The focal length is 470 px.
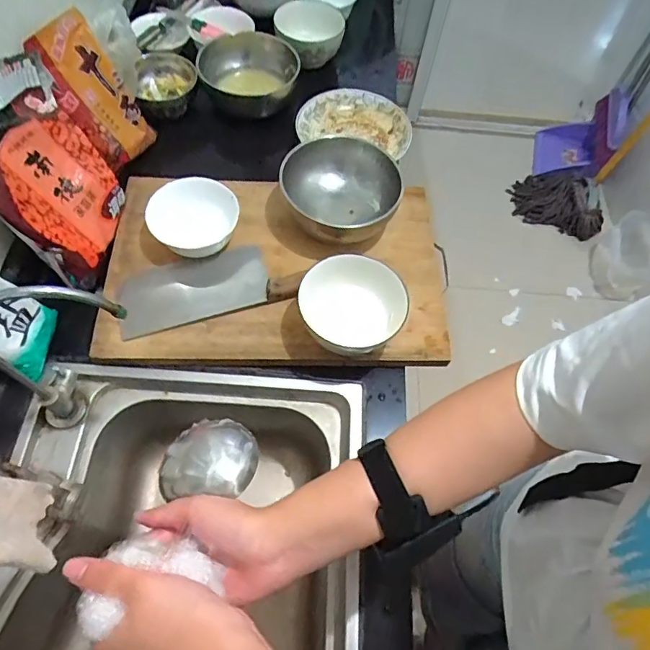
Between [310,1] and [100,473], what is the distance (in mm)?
1004

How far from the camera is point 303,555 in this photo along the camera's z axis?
0.333 metres

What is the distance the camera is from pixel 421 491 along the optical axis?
0.333 meters

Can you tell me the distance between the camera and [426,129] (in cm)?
223.7

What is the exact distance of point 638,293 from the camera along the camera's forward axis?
1.624m

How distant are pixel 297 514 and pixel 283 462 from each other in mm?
414

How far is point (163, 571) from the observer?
30.1cm

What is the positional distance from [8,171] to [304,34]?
73.7cm

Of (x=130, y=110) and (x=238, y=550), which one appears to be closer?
(x=238, y=550)

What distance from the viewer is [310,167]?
708 millimetres

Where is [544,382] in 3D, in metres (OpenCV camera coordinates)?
(0.147, 0.038, 0.317)

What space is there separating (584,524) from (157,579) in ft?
1.075

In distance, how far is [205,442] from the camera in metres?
0.412

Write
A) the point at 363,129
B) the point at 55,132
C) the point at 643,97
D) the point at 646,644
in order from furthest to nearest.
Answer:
the point at 643,97 > the point at 363,129 > the point at 55,132 > the point at 646,644

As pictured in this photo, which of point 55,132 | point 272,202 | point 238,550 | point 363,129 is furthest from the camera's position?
point 363,129

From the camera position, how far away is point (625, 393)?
0.889ft

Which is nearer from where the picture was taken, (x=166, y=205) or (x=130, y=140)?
(x=166, y=205)

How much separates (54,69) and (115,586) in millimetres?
696

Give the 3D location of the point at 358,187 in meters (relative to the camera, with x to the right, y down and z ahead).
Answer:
(0.051, -0.208, 0.719)

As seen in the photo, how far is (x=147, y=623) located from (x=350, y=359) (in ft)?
1.290

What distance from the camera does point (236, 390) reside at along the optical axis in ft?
2.014

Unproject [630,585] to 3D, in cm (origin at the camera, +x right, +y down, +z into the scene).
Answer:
(17.0, 14.5, 26.5)

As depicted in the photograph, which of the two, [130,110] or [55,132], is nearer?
[55,132]
